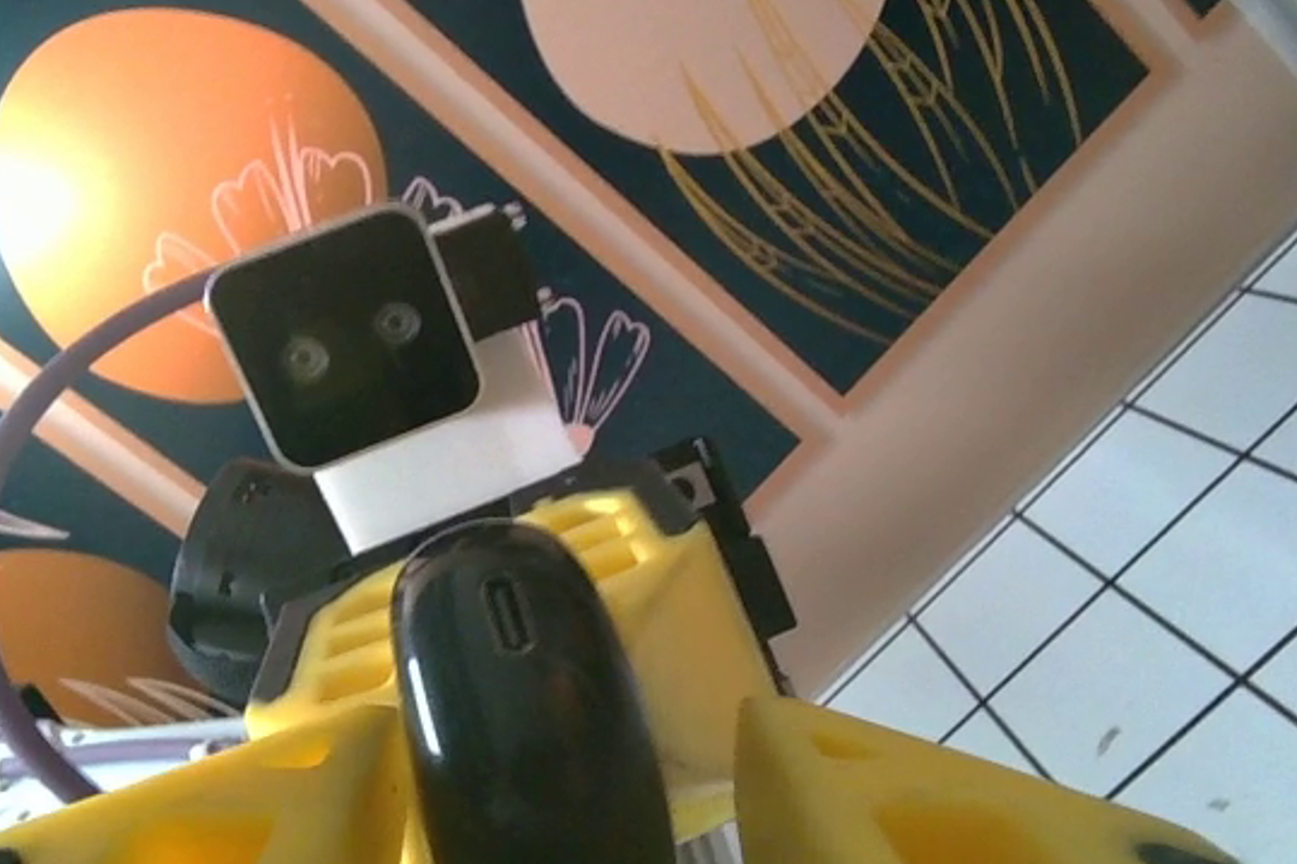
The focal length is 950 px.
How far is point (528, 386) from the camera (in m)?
0.192
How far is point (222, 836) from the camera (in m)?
0.071
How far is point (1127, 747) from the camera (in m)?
0.469
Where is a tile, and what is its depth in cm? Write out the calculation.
Position in the image: (1115, 684)
Edge pixels: (1037, 760), (1170, 634)
Size in the image = √((1170 − 1037)² + (760 − 634)²) = 183 px
True size ≈ 9.5 cm
Distance from the camera = focal length × true size / size in the image = 950 × 9.5 / 183 = 49.3 cm
